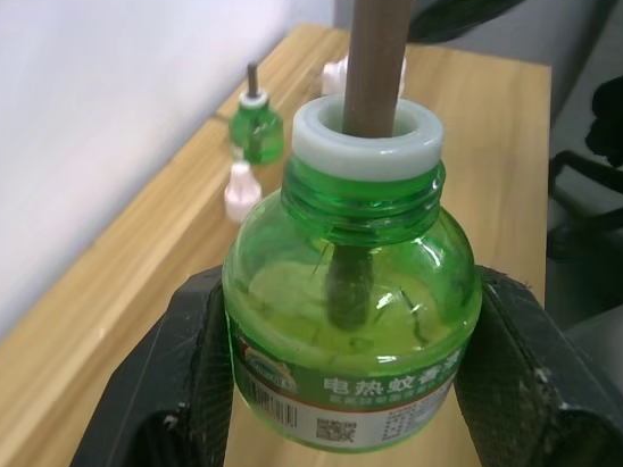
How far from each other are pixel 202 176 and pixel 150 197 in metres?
0.045

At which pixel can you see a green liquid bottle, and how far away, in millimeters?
(349, 328), 66 millimeters

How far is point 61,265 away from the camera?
12.38 inches

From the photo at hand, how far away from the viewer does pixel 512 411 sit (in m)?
0.065

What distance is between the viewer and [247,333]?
0.070 metres

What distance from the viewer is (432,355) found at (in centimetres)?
6.7

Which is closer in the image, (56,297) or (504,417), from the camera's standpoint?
(504,417)

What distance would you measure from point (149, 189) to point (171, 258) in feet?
0.269

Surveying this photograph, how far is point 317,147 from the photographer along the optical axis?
62mm

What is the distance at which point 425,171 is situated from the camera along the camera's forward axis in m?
0.063

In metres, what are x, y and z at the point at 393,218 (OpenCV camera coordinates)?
(0.012, -0.002, 0.065)

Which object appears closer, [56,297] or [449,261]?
[449,261]

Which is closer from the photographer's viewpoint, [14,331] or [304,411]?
[304,411]

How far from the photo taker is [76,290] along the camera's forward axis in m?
0.292

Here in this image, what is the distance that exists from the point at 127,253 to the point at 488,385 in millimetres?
290

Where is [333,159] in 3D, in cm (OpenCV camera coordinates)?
(0.3, -1.0, 6.1)

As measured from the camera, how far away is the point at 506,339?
67 millimetres

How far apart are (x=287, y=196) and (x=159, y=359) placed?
3.1 centimetres
